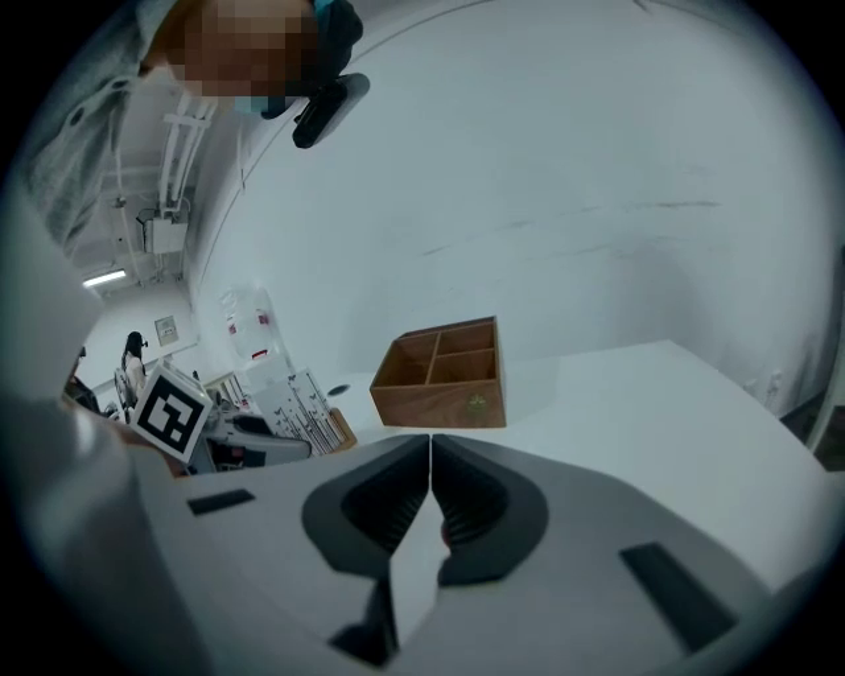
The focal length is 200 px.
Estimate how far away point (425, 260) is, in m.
0.588
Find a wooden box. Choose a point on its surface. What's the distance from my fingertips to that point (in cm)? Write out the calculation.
Where the fingertips would meet: at (414, 430), depth: about 10.7 cm
Wooden box: at (442, 374), depth: about 29.6 cm
Ahead = object depth - fingertip depth = 29.6 - 10.7 = 18.9 cm
Right of the fingertips: about 3.2 cm
Down from the fingertips: about 0.3 cm
Straight-line distance = sqrt(ahead^2 + right^2 + down^2) = sqrt(18.9^2 + 3.2^2 + 0.3^2) = 19.2 cm
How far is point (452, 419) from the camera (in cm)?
26.1
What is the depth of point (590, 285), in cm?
43.1
